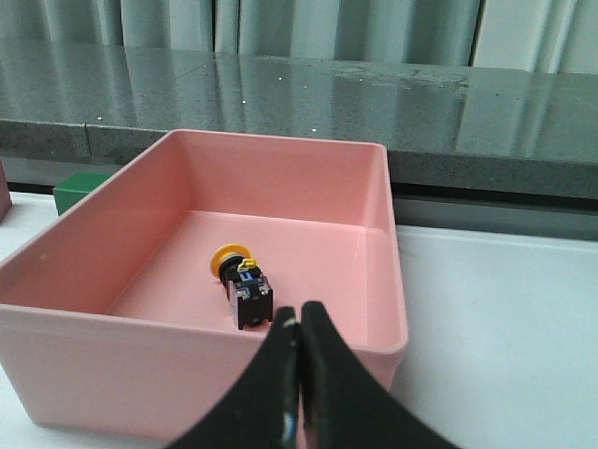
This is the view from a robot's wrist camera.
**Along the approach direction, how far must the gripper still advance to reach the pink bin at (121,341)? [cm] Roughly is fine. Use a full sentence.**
Only counting the approach direction, the pink bin at (121,341) is forward of the fingertip plane by 10 centimeters.

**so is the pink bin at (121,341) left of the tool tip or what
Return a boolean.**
true

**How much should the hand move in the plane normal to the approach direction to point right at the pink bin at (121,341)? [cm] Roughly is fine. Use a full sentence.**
The in-plane displacement from the gripper axis to the pink bin at (121,341) amounts to 9 centimeters left and 8 centimeters down.

